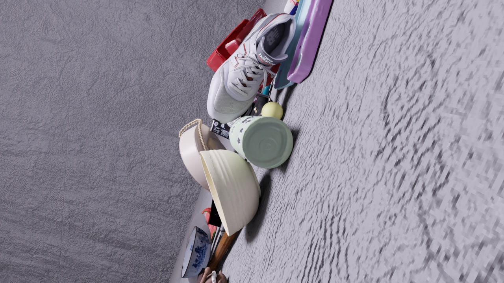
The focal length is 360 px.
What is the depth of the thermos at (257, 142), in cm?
62.6
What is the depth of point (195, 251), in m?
0.78
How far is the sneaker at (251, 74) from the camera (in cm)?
64.5
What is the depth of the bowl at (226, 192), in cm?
61.9
